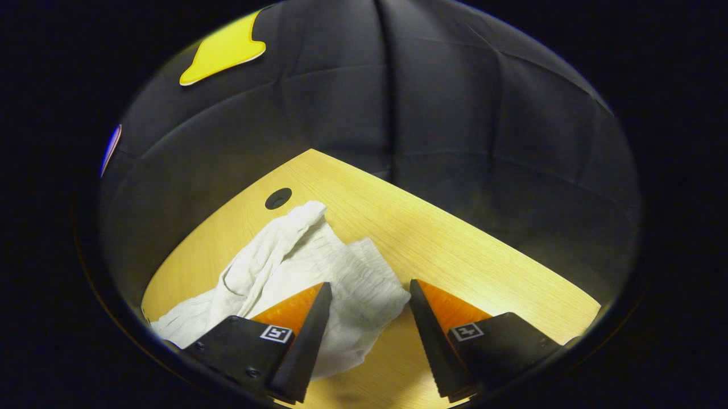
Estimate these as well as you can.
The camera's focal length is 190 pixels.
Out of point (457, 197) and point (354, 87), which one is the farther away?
point (457, 197)

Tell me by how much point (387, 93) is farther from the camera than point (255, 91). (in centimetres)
18.4 cm

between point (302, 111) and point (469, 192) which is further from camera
point (469, 192)

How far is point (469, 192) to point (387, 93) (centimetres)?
41.6 cm

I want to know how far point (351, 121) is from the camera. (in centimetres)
45.8 cm

